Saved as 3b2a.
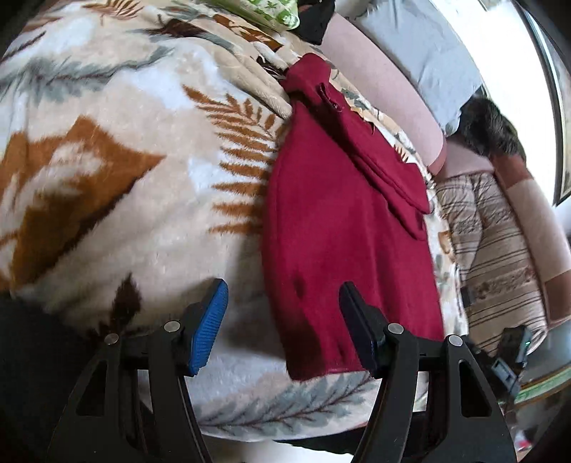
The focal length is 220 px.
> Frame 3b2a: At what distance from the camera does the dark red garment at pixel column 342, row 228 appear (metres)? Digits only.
0.185
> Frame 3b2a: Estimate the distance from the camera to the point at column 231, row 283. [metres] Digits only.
0.120
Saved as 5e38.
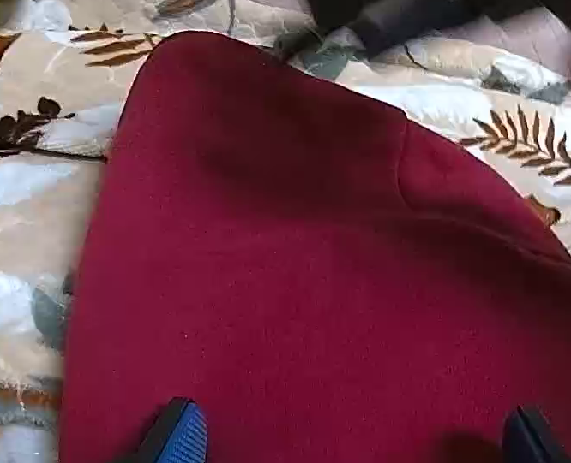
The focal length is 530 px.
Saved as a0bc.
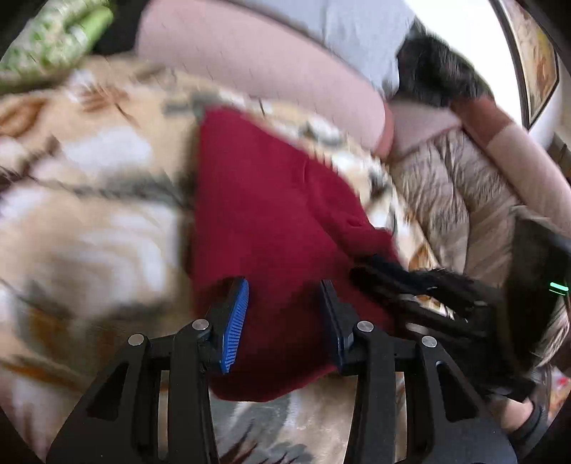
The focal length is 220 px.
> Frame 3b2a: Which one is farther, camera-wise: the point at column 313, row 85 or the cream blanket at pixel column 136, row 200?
point at column 313, row 85
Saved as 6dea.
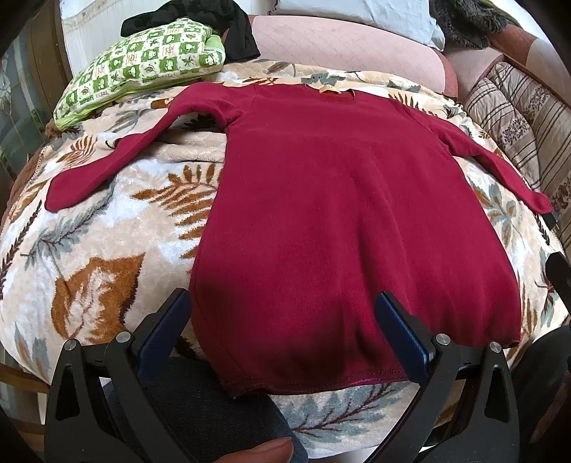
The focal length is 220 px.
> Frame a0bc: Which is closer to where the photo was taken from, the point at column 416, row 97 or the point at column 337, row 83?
point at column 337, row 83
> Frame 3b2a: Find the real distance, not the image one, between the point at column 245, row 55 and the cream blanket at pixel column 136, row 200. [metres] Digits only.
0.224
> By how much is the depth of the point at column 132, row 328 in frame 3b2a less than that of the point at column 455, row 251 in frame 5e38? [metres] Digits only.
0.095
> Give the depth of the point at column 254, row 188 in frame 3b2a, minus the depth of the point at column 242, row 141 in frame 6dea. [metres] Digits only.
-0.073
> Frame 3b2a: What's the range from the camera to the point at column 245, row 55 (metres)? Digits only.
0.198
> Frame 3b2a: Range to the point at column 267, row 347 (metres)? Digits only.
0.121
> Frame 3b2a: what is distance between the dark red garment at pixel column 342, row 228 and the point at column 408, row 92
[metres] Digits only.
0.688
